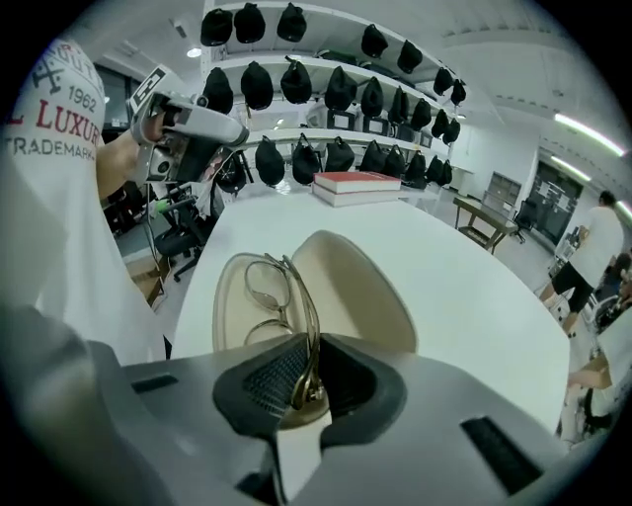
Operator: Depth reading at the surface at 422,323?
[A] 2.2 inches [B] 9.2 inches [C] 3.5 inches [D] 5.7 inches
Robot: [D]
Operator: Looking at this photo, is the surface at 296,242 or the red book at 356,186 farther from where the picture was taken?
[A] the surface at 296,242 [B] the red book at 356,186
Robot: [B]
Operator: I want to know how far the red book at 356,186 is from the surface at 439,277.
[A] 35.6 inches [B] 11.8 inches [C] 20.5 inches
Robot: [B]
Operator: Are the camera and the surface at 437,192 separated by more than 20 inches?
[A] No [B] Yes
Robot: [B]
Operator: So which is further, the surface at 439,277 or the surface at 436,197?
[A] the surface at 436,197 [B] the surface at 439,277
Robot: [A]
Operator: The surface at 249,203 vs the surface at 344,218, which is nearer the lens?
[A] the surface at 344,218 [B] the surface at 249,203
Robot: [A]
